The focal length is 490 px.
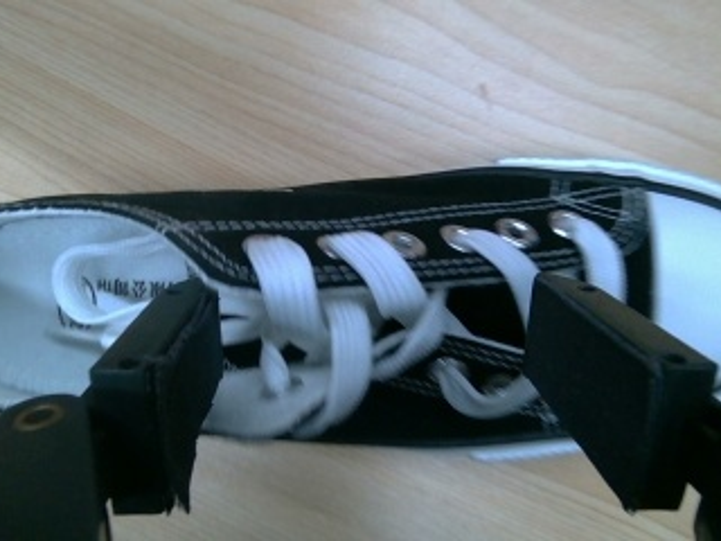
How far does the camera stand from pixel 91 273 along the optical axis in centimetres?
14.0

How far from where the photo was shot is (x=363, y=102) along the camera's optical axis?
6.85 inches

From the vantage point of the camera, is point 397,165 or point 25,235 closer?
point 25,235

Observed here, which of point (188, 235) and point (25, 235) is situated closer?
point (188, 235)

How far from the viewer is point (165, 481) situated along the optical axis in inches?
2.65

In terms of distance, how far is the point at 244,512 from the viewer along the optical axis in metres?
0.17

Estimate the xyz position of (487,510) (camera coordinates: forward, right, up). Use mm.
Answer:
(175, 45, -85)

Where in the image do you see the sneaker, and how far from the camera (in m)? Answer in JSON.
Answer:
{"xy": [397, 305], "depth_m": 0.113}

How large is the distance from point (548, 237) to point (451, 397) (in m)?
0.05

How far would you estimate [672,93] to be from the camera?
180mm

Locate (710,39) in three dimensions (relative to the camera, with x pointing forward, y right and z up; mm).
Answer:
(181, 125, 83)

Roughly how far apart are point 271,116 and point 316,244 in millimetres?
79

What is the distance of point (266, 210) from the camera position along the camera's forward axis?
0.409 ft

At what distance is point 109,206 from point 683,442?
0.417 ft

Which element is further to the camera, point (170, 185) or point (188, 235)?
point (170, 185)

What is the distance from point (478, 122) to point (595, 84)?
1.74 inches

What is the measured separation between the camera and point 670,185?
176 millimetres

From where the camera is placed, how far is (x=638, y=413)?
73 mm
